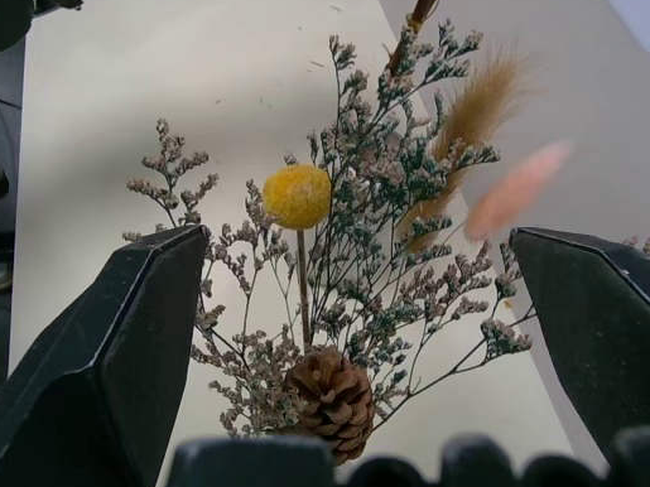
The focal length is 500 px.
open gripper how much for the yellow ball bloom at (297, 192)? approx. 2.1 centimeters
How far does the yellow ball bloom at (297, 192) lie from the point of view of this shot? approx. 16.1 centimeters
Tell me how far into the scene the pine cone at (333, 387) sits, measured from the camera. approx. 17.8 centimeters
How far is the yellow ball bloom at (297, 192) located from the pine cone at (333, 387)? approx. 7.3 centimeters
